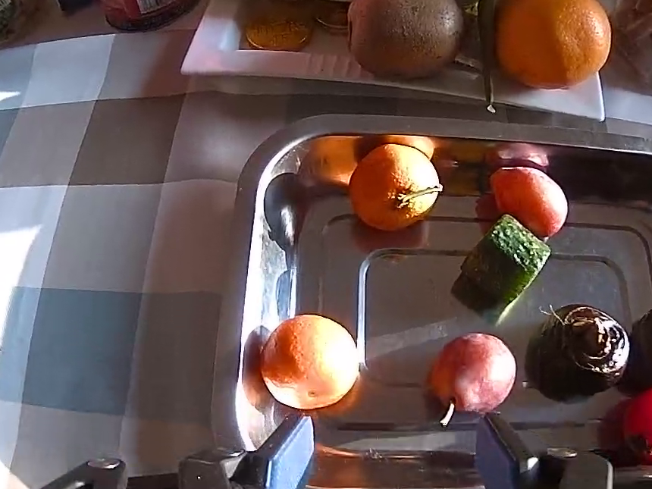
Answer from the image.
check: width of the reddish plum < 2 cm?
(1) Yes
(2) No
(2)
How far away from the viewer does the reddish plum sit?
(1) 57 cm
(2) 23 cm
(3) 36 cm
(2)
